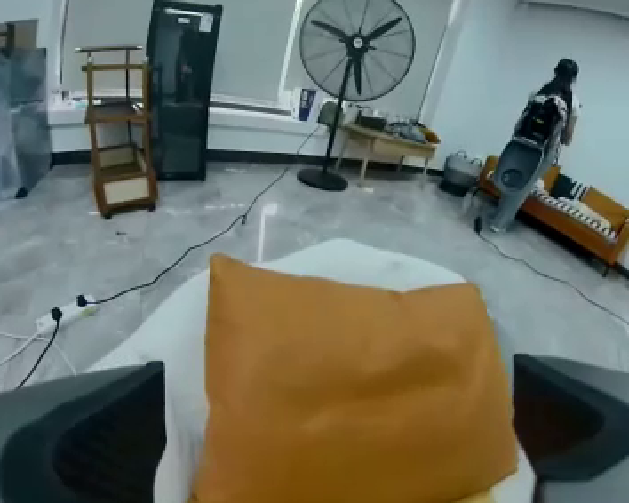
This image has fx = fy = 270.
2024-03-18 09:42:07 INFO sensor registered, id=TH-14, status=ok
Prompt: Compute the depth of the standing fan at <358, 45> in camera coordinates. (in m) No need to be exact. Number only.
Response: 1.5

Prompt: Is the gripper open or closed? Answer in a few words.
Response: It is open

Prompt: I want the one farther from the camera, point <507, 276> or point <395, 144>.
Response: point <395, 144>

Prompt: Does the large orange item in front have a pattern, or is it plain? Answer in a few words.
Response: Plain, with no pattern

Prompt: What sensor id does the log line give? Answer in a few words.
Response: TH-14

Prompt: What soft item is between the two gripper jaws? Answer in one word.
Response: Pillow

